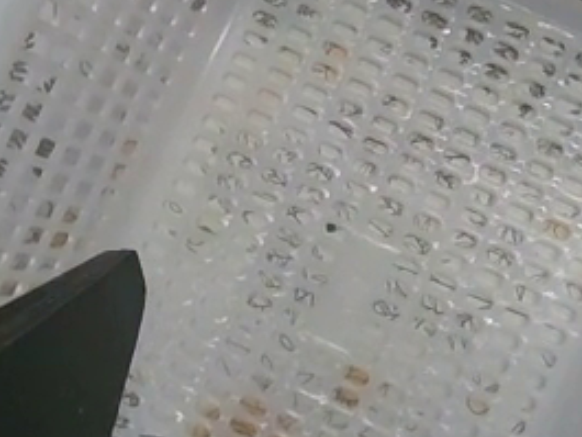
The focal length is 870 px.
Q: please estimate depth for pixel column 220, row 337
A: 35.4 centimeters
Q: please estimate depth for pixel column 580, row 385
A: 33.0 centimeters
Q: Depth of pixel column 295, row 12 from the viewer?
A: 35.5 centimeters
